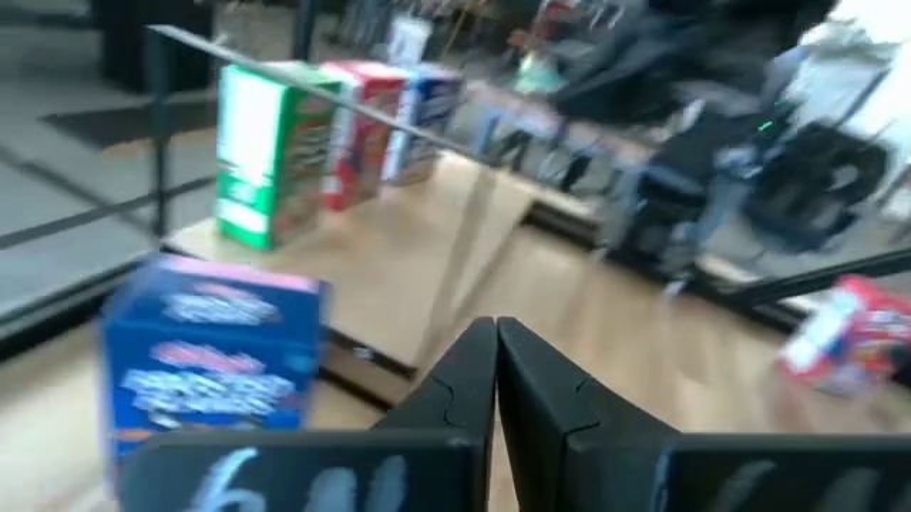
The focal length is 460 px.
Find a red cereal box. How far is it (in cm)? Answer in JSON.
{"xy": [846, 350], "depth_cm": 47.0}
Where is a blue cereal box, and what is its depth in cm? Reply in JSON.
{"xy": [214, 324], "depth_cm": 15.9}
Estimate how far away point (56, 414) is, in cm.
23.6
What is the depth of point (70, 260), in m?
1.503
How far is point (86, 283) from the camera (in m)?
0.294
